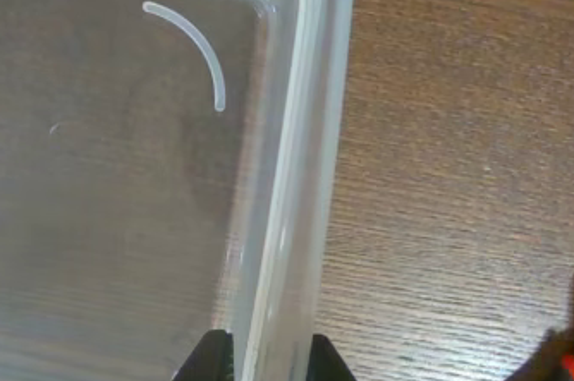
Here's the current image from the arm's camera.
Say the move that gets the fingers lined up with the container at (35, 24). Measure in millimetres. 69 left, 37 up
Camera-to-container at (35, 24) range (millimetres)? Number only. 169
